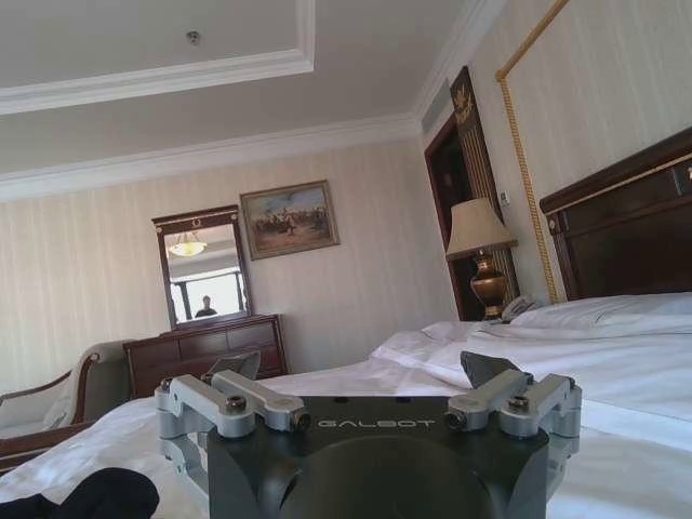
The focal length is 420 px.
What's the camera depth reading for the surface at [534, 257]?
7.9 feet, roughly.
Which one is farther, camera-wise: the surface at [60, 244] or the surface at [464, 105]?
It would be the surface at [60, 244].
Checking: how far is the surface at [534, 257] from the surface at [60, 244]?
Looks like 12.3 feet.
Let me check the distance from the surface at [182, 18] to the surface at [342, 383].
They're about 7.4 feet apart.
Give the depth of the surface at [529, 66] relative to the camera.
I'd say 7.0 feet.
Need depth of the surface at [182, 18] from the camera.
Maybe 7.8 feet.
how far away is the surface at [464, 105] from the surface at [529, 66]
I get 2.5 feet.
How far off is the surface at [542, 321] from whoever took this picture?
Roughly 5.4 feet from the viewpoint.
